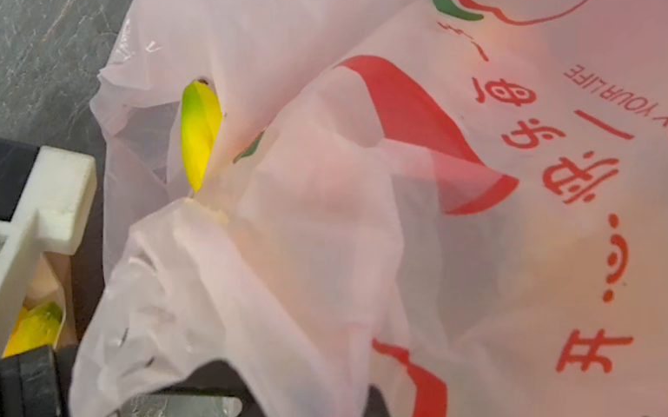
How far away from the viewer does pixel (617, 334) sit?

~15.1 centimeters.

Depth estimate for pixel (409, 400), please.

~13.0 centimeters.

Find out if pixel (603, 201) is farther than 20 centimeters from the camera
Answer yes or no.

No.

